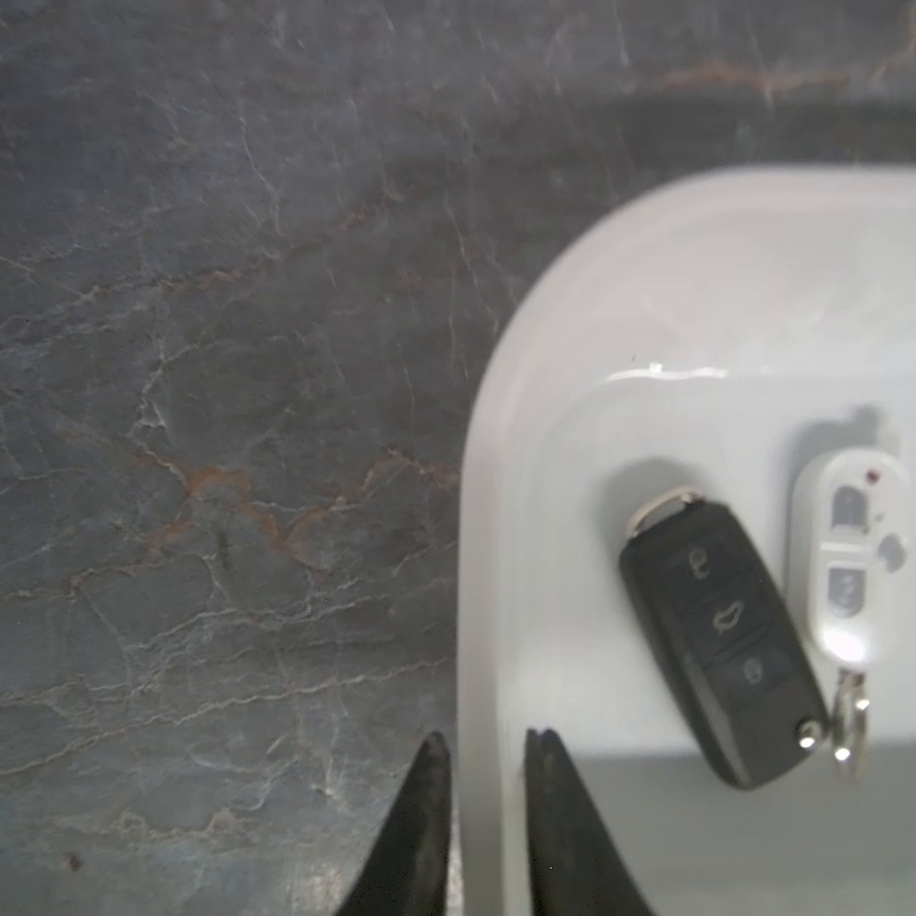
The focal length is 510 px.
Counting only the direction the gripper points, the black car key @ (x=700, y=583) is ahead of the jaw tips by 4 centimetres.
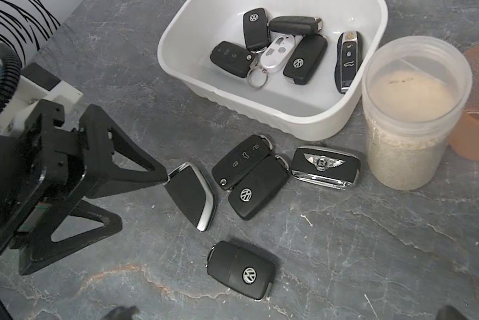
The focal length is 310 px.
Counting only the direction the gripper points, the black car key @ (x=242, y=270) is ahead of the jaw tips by 14 centimetres.
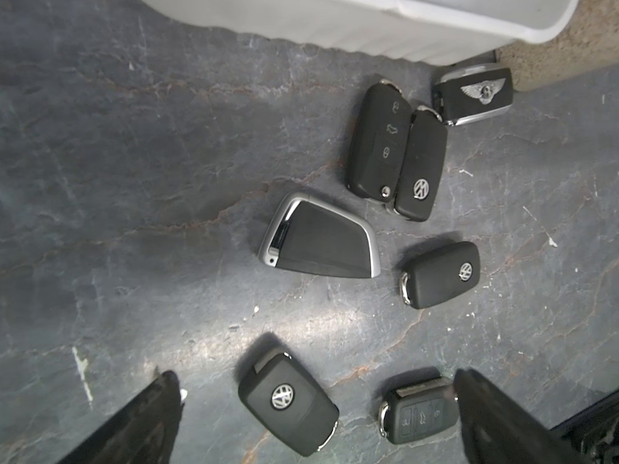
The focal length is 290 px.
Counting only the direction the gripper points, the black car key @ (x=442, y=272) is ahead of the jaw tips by 10 centimetres.
